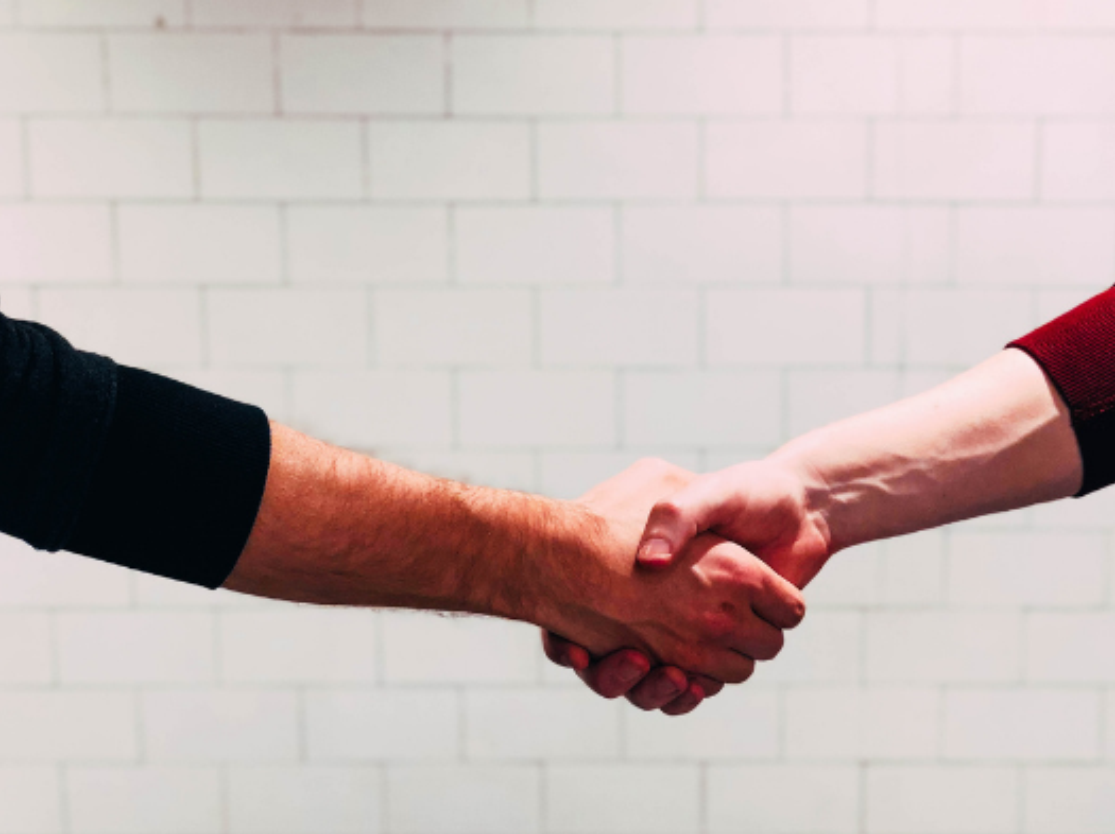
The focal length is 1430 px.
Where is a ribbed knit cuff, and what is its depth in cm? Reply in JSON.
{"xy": [175, 480], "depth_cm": 66.6}
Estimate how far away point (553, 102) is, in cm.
106.3
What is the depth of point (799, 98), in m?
1.062
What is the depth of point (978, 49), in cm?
105.7
